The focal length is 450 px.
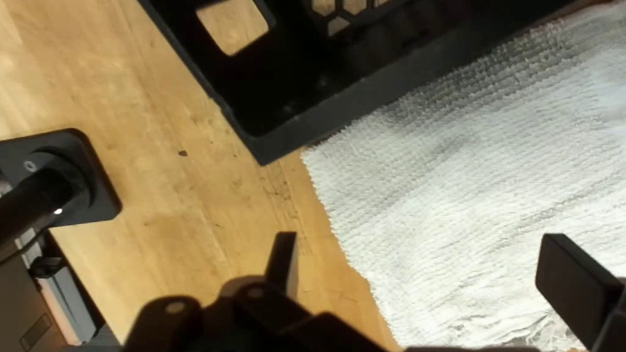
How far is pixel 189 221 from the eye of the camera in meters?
0.366

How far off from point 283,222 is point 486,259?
15.1 cm

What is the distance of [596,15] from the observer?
0.227m

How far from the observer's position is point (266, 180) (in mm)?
332

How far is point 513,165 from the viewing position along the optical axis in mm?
272

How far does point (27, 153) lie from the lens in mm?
354

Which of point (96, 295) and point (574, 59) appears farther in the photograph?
point (96, 295)

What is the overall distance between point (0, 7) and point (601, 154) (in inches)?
15.43

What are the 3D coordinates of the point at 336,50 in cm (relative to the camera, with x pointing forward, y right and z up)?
(27.0, 1.4, 7.5)

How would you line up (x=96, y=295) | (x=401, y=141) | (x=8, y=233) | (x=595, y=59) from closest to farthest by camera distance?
(x=595, y=59) → (x=401, y=141) → (x=8, y=233) → (x=96, y=295)

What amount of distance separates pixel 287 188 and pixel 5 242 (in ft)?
0.620

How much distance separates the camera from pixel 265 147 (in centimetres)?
16.0

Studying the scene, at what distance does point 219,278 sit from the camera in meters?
0.389

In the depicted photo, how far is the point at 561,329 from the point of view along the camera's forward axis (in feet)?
1.092

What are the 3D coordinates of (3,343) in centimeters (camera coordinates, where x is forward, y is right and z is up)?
(92.0, -61.4, -33.5)

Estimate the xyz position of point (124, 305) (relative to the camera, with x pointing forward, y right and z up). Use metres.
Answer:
(0.430, -0.176, -0.122)

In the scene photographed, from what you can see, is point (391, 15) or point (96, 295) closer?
point (391, 15)

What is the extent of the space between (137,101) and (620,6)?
29.7cm

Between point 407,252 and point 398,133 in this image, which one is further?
point 407,252

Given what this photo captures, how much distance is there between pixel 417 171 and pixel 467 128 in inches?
1.63

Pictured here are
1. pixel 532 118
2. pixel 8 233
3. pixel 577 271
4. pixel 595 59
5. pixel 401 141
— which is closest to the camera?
pixel 577 271

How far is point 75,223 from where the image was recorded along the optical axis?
1.240 feet

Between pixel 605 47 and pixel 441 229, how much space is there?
0.144 metres
